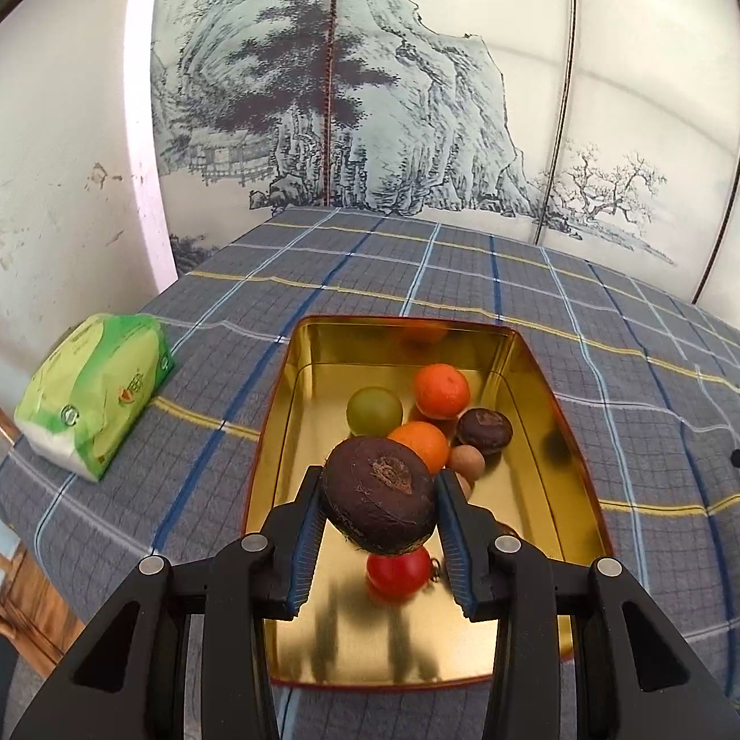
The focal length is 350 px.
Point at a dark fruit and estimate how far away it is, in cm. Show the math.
Position in the image: (376, 484)
Edges: (322, 496), (435, 496)
Apparent size = 435 - 322 = 113 px
True size ≈ 3.3 cm
Depth = focal length × true size / apparent size = 350 × 3.3 / 113 = 10.2 cm
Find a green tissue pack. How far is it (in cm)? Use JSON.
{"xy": [91, 389], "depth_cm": 18.6}
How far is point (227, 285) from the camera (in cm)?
39.7
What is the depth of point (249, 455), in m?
0.22
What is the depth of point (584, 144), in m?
0.53
